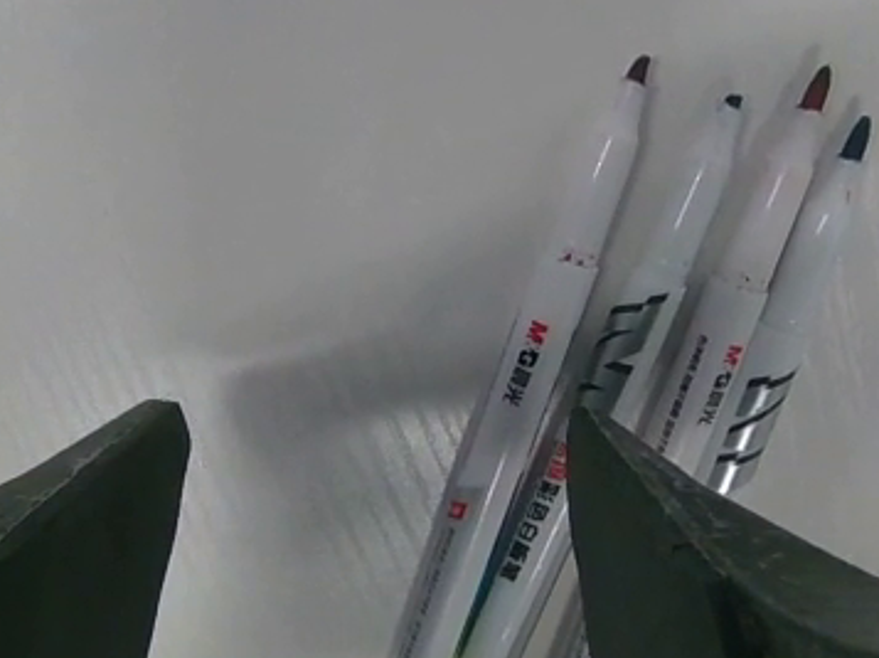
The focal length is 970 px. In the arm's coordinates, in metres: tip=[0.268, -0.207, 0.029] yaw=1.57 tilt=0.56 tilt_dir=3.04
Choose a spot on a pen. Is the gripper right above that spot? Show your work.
Pen: pixel (493, 454)
Spot straight below the gripper: (413, 385)
Offset right in the picture ≈ 0.014 m
Offset up in the picture ≈ -0.012 m
Picture right, in the arm's axes = (cos(yaw), sin(yaw)) = (cos(1.57), sin(1.57)) = (0.001, 1.000)
Picture up, in the arm's axes = (-sin(yaw), cos(yaw)) = (-1.000, 0.001)
Move = offset right × picture right + offset up × picture up = 0.014 × (0.001, 1.000) + (-0.012) × (-1.000, 0.001) = (0.012, 0.014) m
New position = tip + move = (0.268, -0.207) + (0.012, 0.014) = (0.280, -0.193) m
Length of the move = √(0.012² + 0.014²) = 0.018 m
Lined up (within 0.02 m)? 0.018 < 0.02, so yes
